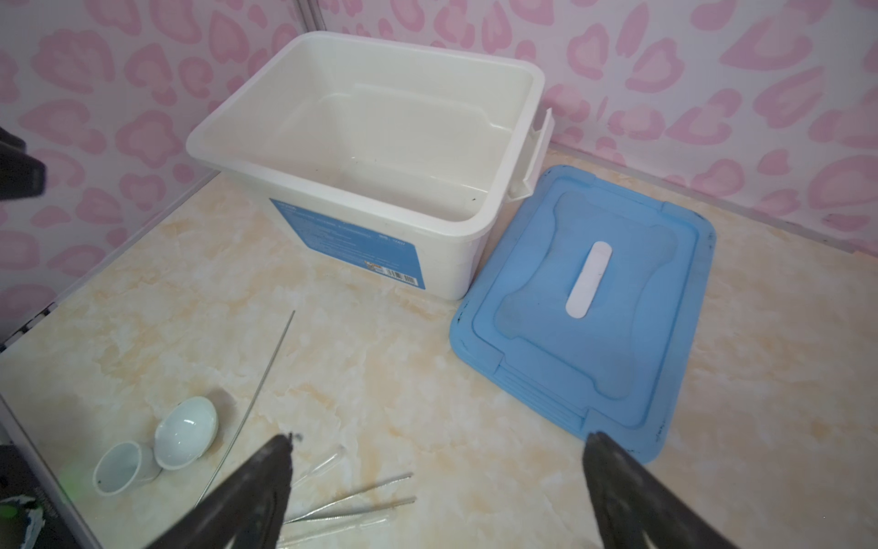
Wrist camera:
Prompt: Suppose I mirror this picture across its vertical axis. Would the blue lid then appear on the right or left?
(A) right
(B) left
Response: B

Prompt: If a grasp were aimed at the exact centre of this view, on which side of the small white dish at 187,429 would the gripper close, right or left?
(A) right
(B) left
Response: A

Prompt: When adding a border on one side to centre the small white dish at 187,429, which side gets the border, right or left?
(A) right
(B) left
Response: B

